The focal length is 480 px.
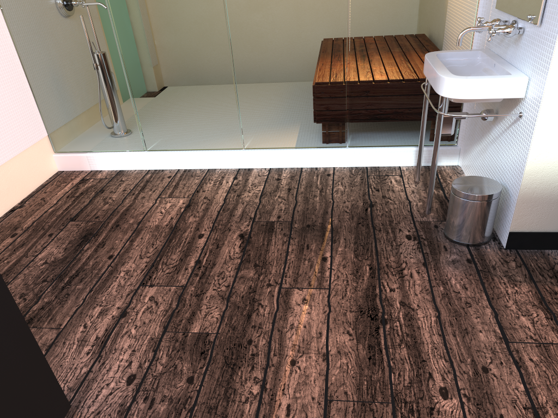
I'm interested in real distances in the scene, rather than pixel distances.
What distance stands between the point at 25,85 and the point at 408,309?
275 centimetres

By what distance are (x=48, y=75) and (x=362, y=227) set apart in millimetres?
2216

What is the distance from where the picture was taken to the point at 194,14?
9.19ft

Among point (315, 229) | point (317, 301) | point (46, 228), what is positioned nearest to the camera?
point (317, 301)

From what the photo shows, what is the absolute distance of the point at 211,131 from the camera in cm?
319

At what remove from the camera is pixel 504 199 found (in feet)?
7.39

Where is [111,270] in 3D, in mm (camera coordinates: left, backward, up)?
(795, -2297, -202)

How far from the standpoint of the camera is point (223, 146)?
3235 mm

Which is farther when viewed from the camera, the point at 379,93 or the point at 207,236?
the point at 379,93

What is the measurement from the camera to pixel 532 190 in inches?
81.3

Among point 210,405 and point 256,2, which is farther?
point 256,2

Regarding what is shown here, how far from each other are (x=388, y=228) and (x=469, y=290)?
584 mm

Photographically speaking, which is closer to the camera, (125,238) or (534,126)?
(534,126)

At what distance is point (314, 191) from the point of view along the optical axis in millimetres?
2900

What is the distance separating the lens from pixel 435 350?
1735 mm

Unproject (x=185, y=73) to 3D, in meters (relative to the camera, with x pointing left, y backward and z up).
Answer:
(0.58, -2.99, 0.96)

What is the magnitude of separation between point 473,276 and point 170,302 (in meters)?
1.30

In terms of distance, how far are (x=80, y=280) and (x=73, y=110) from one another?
58.0 inches

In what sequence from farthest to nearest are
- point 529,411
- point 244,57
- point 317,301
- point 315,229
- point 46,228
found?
1. point 244,57
2. point 46,228
3. point 315,229
4. point 317,301
5. point 529,411

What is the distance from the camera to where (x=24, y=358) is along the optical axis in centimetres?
138

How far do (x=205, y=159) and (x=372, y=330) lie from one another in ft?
6.15

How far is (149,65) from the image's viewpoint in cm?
299

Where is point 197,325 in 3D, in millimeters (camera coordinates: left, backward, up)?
(325, -1926, -389)
